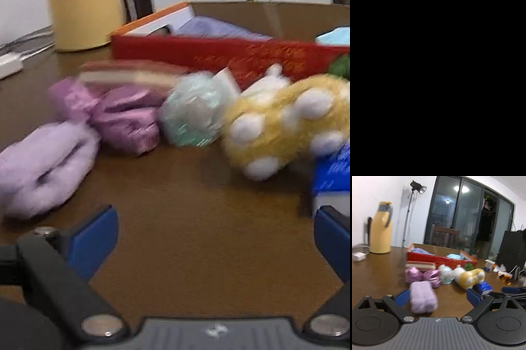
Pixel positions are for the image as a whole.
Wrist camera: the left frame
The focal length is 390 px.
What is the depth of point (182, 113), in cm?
33.2
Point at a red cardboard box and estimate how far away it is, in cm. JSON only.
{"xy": [259, 55], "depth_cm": 38.7}
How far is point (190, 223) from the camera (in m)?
0.255
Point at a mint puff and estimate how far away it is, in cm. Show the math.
Pixel: (193, 108)
Edges: (177, 146), (213, 73)
Size in pixels = sqrt((213 - 177)^2 + (146 - 73)^2) = 81 px
Physical size ≈ 7.2 cm
Depth = focal length * physical size / size in pixels = 390 * 7.2 / 81 = 34.7 cm
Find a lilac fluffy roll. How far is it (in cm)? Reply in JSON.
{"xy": [37, 169], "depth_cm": 25.2}
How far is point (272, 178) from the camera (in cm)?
29.4
